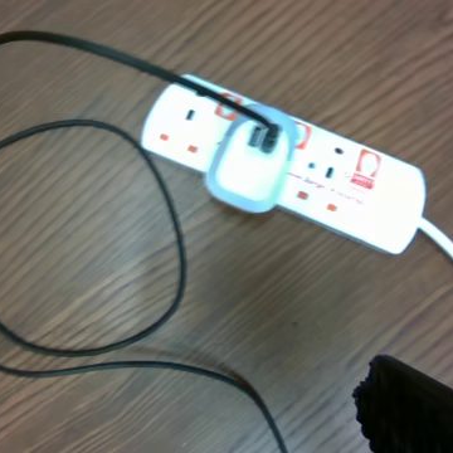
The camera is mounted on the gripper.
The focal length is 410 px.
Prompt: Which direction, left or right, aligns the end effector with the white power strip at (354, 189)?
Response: Right, judging by the image.

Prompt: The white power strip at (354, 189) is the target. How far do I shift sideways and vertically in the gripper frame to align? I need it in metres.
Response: Move 0.129 metres to the right and 0.025 metres down.

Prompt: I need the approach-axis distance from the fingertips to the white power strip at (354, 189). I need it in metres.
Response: Looks like 0.201 metres.

